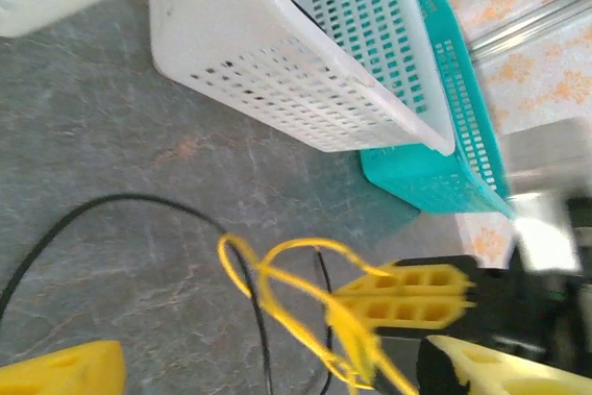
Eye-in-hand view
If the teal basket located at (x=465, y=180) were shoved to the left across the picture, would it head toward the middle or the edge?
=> the middle
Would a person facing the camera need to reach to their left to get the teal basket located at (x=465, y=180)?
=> yes
